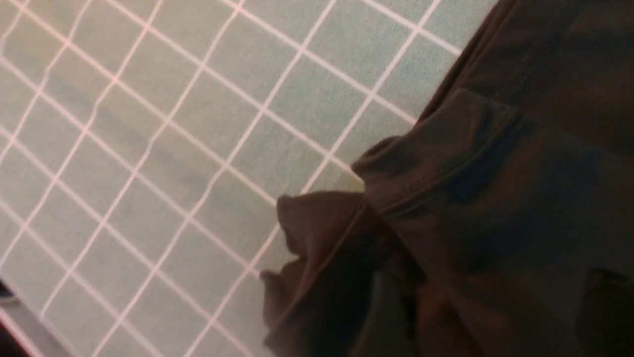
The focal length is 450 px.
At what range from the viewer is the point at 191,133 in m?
0.258

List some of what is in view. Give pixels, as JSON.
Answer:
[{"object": "shirt", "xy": [496, 198]}]

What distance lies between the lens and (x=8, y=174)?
30.0 cm

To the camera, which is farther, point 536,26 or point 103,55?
point 103,55

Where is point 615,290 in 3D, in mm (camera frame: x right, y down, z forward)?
(63, 22, 97)

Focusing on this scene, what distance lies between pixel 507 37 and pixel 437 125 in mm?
51

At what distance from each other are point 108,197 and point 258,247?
104mm

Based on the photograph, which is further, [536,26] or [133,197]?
[133,197]

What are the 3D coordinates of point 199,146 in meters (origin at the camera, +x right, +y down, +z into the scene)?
(-0.072, -0.023, 0.256)

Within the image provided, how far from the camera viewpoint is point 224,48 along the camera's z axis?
0.828 feet

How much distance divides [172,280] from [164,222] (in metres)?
0.034

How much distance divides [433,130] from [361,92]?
44 mm

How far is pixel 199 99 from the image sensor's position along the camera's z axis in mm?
257

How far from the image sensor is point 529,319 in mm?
202

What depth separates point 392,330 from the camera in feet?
0.280

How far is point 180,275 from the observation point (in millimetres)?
258

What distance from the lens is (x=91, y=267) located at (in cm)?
27.8
